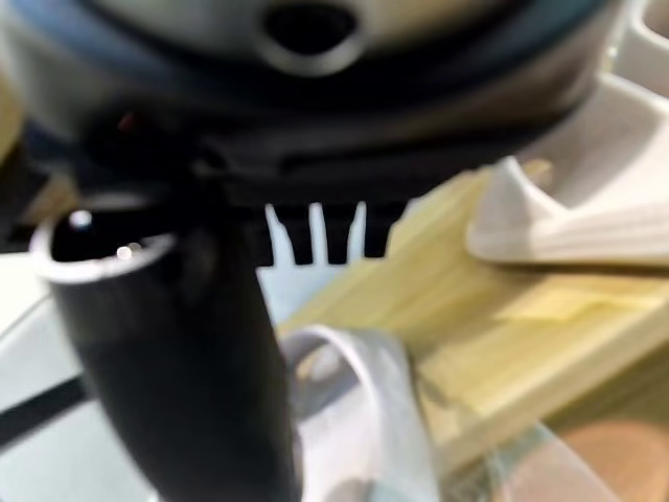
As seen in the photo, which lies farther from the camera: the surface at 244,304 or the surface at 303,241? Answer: Probably the surface at 303,241.
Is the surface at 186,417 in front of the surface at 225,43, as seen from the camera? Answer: no
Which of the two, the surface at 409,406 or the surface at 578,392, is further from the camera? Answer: I think the surface at 409,406.
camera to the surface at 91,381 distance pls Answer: It's about 2.3 inches away.
